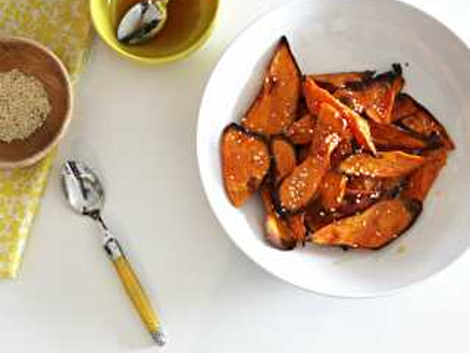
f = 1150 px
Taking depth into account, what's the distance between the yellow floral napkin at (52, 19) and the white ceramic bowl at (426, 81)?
My estimate is 0.296 metres.
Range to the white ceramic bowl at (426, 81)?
0.883 metres, roughly.
